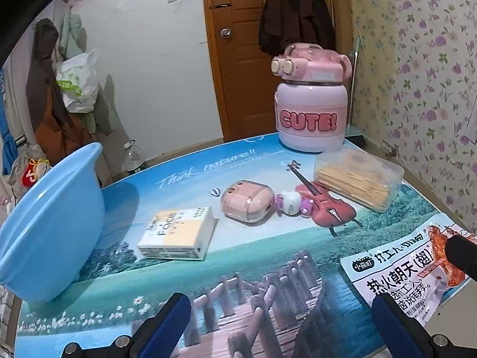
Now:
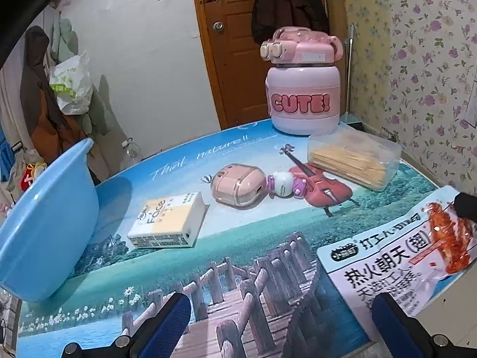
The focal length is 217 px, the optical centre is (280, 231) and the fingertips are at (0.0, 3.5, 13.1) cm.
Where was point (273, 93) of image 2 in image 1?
[282, 109]
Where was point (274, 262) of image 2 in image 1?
[282, 278]
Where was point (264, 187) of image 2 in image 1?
[273, 205]
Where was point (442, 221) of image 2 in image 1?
[441, 242]
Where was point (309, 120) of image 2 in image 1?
[315, 138]
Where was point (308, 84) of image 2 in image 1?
[317, 102]
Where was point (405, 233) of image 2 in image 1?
[412, 251]
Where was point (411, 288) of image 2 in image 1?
[422, 297]
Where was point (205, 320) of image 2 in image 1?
[217, 331]
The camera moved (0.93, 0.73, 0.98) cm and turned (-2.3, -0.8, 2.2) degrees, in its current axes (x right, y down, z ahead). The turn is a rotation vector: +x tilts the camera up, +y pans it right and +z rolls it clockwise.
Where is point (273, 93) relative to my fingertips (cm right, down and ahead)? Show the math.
In image 1: (282, 109)
Lens distortion: too large to triangulate
Estimated depth ≈ 25.1 cm
Right of the camera ≈ -1.1 cm
Down from the camera ≈ -18.7 cm
Offset = (right, down, depth) − fingertips = (-1.1, -18.7, 25.1) − (0.0, 3.5, 13.1) = (-1.1, -22.2, 12.0) cm
Between the fingers? no
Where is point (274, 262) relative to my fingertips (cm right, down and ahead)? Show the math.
In image 1: (282, 278)
Lens distortion: small
Without the rotation = (282, 278) rotated by (2.3, 0.8, -2.2) degrees = (287, 269)
Disparity in x = 287 − 274 = 13 px
Pixels from centre = 287 − 280 = 7 px
Depth = (focal length × move right − pixels from centre × move ahead) ÷ disparity = (217 × 0.93 − 7 × 0.98) ÷ 13 = (201.81 − 6.86) ÷ 13 = 194.95 ÷ 13 = 15.0 cm
Right of the camera = (x − centre x) × depth ÷ focal length = (274 − 280) × 15.0 ÷ 217 = -0.4 cm
Down from the camera = (y − centre y) × depth ÷ focal length = (262 − 231) × 15.0 ÷ 217 = 2.1 cm
Offset = (right, down, depth) − fingertips = (-0.4, 2.1, 15.0) − (0.0, 3.5, 13.1) = (-0.4, -1.4, 1.9) cm
Between the fingers? no
